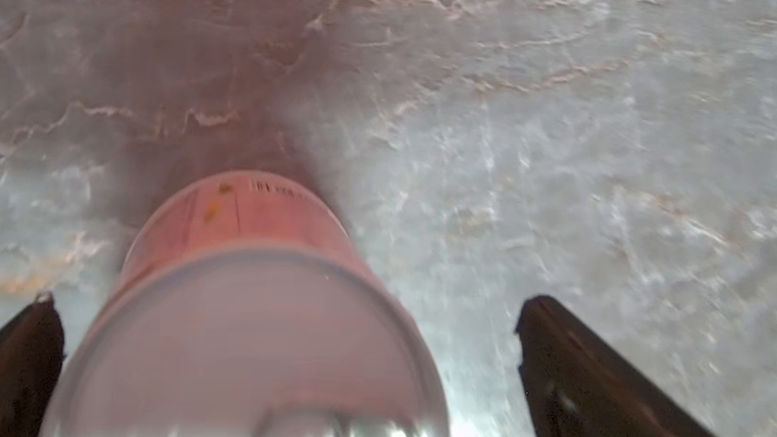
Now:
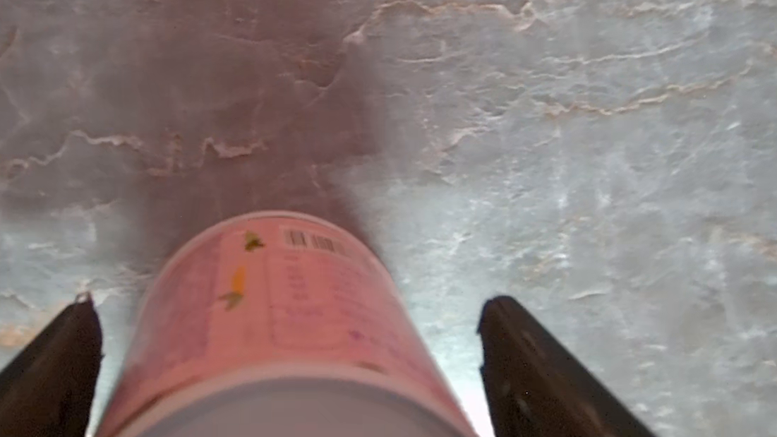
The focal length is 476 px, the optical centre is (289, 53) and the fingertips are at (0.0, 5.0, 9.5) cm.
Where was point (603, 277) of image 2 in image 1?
[527, 229]
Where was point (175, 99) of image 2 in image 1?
[161, 76]
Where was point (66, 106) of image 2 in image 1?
[67, 81]
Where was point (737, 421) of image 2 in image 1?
[642, 353]
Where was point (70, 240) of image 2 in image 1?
[68, 197]
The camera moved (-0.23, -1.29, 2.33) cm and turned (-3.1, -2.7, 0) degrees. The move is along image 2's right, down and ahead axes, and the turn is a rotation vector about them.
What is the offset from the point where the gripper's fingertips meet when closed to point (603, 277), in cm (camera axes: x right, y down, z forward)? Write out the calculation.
Match in image 1: (527, 229)
Lens distortion: small
With the camera's turn undone = (527, 229) rotated by (3.1, 2.7, 0) degrees = (551, 204)
Disparity in y = 204 - 277 = -73 px
Pixels from centre = 204 - 53 = 151 px
Depth = (focal length · move down - pixels from centre · move ahead) / disparity = (476 · (-1.29) - 151 · 2.33) / (-73) = (-614.04 - 351.83) / (-73) = -965.87 / (-73) = 13.2 cm
Right of the camera ≈ 8.8 cm
Down from the camera ≈ 5.8 cm
From the fingertips = (right, down, depth) - fingertips = (8.8, 5.8, 13.2) - (0.0, 5.0, 9.5) = (8.8, 0.8, 3.7) cm
Between the fingers? no
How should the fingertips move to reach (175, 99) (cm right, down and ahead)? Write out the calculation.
Match in image 1: (161, 76)
Lens distortion: small
With the camera's turn undone = (161, 76) rotated by (3.1, 2.7, 0) degrees = (185, 50)
Disparity in y = 50 - 99 = -49 px
Pixels from centre = 50 - 53 = -3 px
Depth = (focal length · move down - pixels from centre · move ahead) / disparity = (476 · (-1.29) - (-3) · 2.33) / (-49) = (-614.04 - (-6.99)) / (-49) = -607.05 / (-49) = 12.4 cm
Right of the camera = (x - centre x) · depth / focal length = (175 - 289) · 12.4 / 476 = -3.0 cm
Down from the camera = (y - centre y) · depth / focal length = (99 - 53) · 12.4 / 476 = 1.2 cm
From the fingertips = (right, down, depth) - fingertips = (-3.0, 1.2, 12.4) - (0.0, 5.0, 9.5) = (-3.0, -3.8, 2.9) cm
Between the fingers? no
